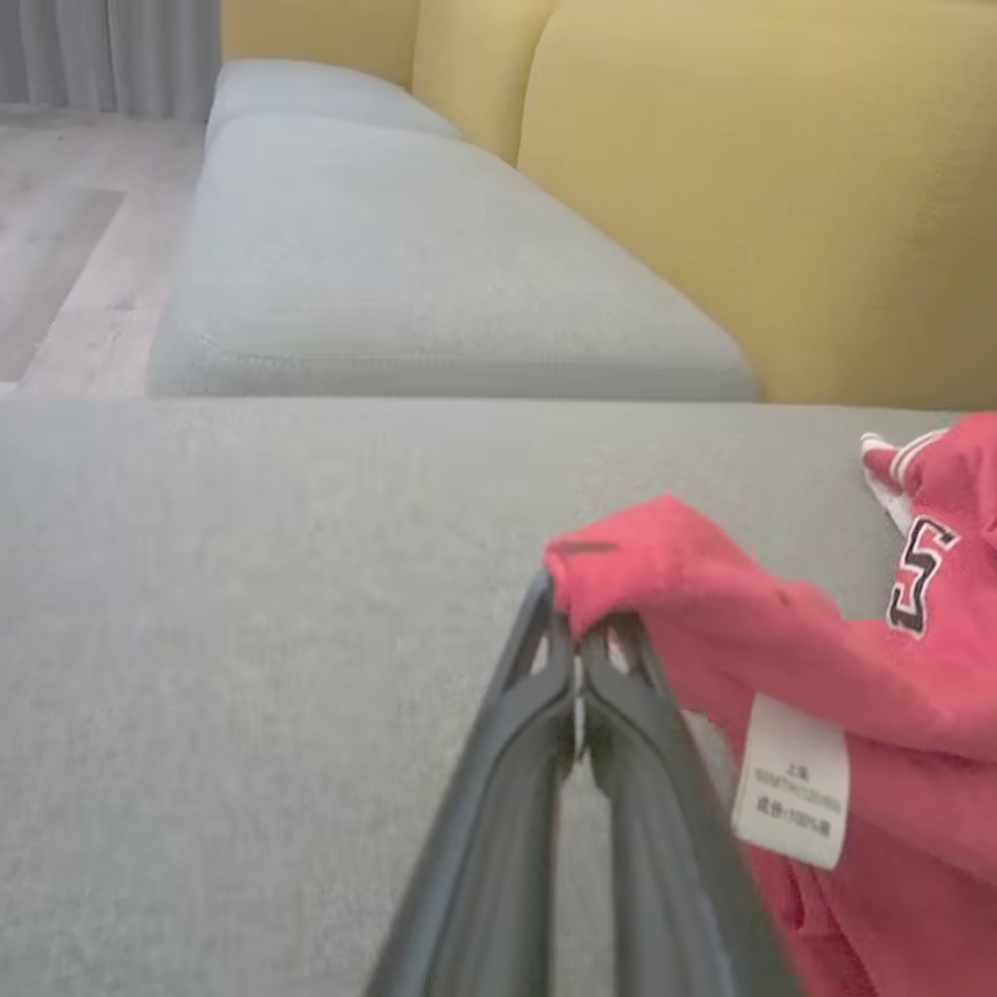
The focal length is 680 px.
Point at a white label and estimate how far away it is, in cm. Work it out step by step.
Pixel: (791, 780)
Endpoints: (783, 855), (808, 715)
Apparent size = √((808 − 783)² + (855 − 715)²) = 142 px
Actual size ≈ 2.5 cm
Depth = focal length × actual size / apparent size = 680 × 2.5 / 142 = 12.0 cm
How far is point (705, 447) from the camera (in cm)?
40.3
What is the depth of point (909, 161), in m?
0.586
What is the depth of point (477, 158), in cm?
122.7
